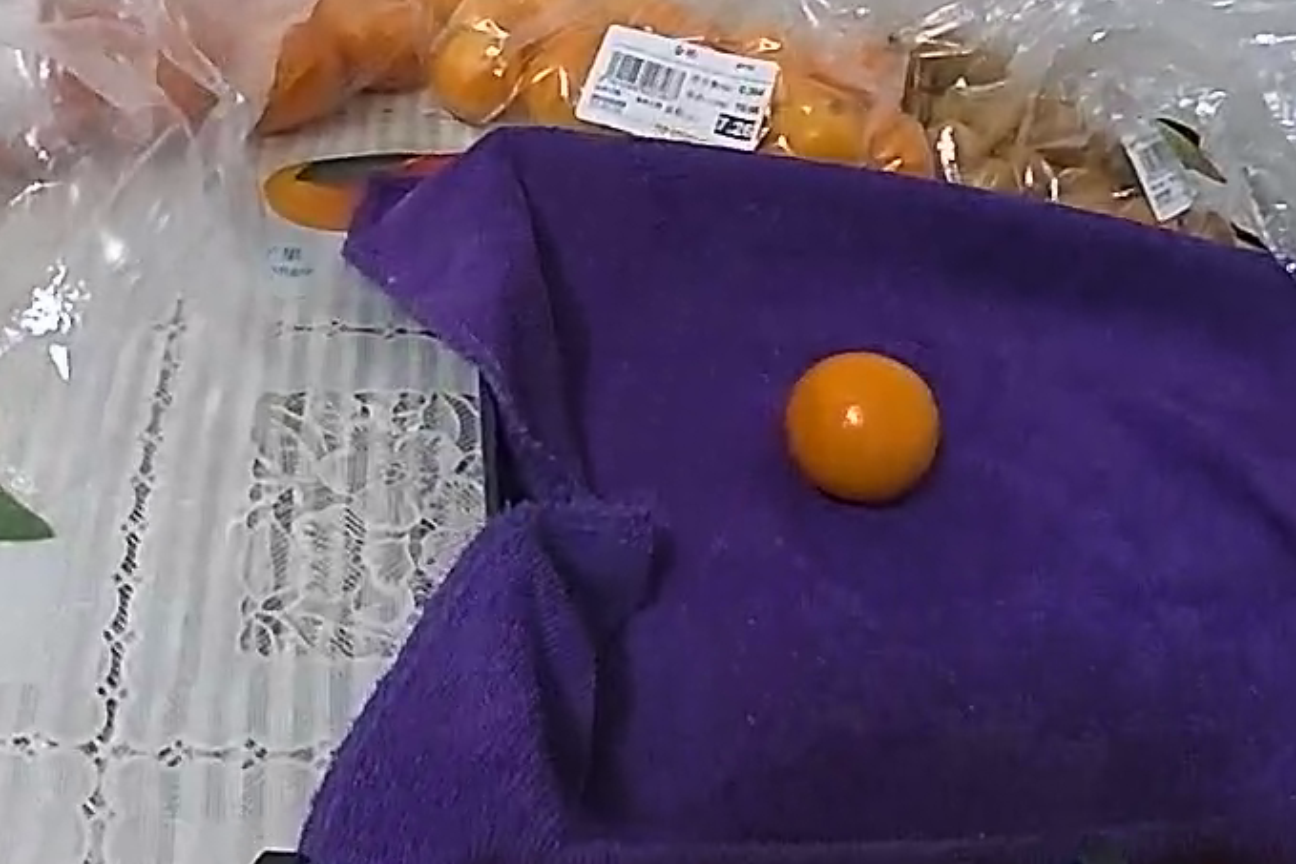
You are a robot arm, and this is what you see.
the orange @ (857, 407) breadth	3.5 cm
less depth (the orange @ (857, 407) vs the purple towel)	the purple towel
